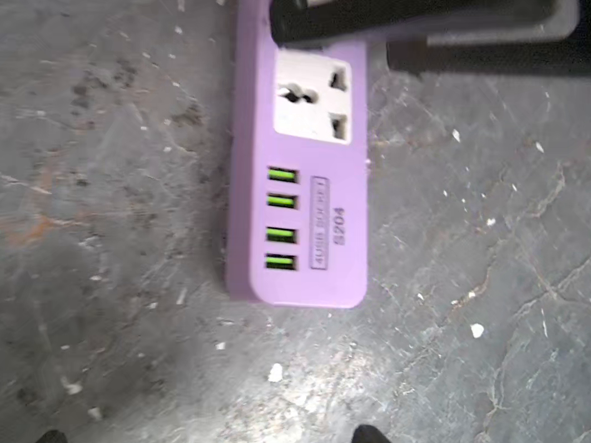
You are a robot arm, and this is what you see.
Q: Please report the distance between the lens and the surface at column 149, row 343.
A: About 0.141 meters
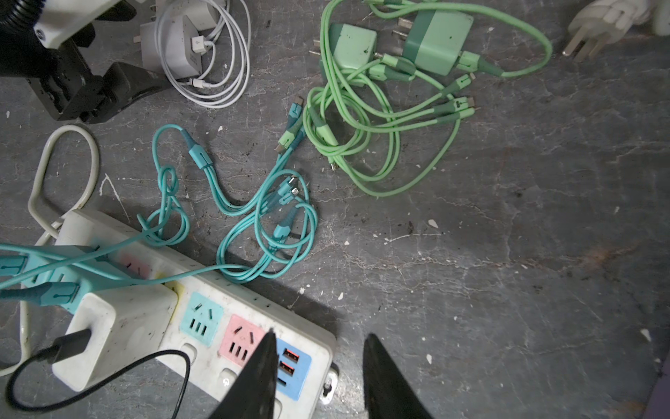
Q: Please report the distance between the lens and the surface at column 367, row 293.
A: About 0.209 meters
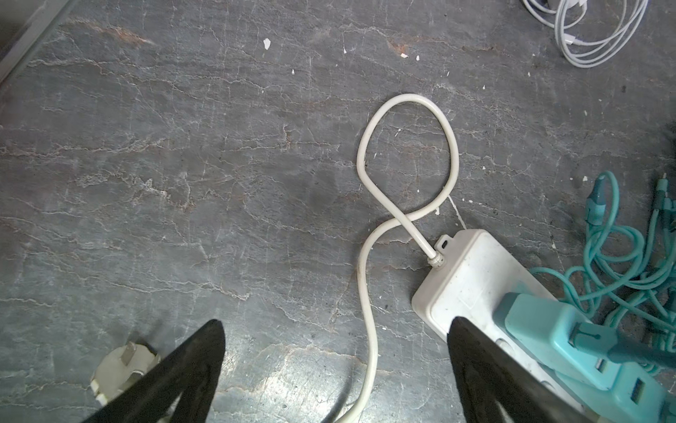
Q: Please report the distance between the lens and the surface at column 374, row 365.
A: About 0.165 meters
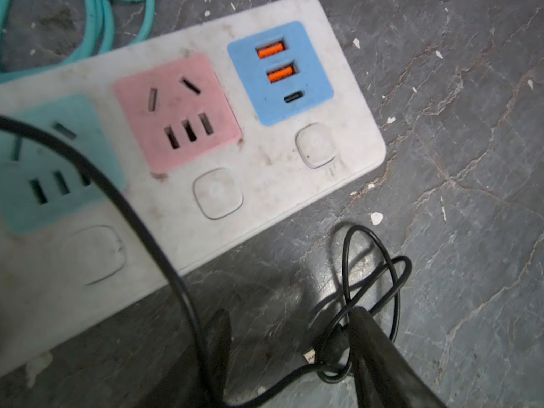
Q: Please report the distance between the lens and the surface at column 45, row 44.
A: About 0.109 meters
